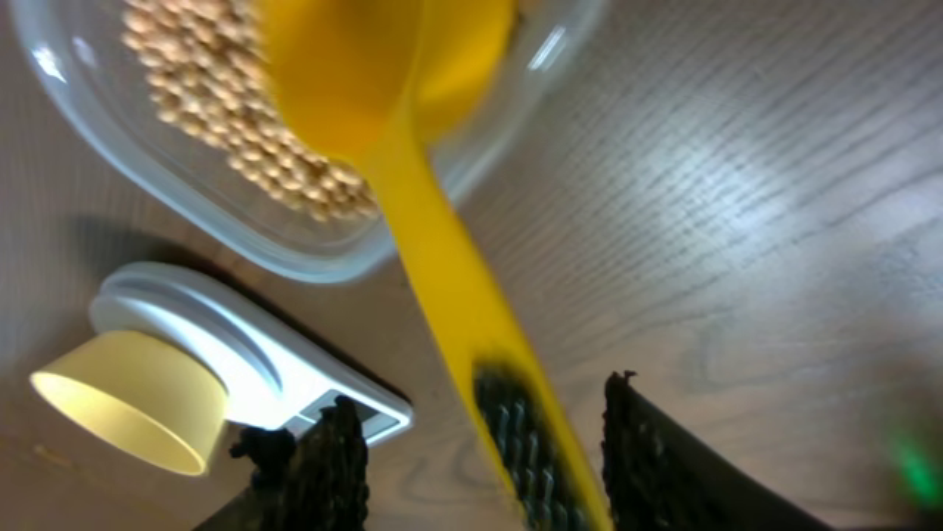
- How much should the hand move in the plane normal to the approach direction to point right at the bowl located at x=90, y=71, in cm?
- Move the gripper 11.2 cm to the left and 6.4 cm up.
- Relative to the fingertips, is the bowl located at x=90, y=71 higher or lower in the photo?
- In the photo, the bowl located at x=90, y=71 appears higher than the fingertips.
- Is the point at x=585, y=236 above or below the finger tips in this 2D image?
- The point at x=585, y=236 appears above the finger tips in the 2D image.
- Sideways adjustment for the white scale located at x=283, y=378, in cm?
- 12.8 cm to the left, approximately.
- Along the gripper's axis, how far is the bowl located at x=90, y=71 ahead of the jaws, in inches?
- 3.1 in or so.
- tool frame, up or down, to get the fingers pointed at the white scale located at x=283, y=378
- It's down in the gripper's frame.
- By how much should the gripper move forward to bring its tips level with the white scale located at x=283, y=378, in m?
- I'd say 0.194 m.
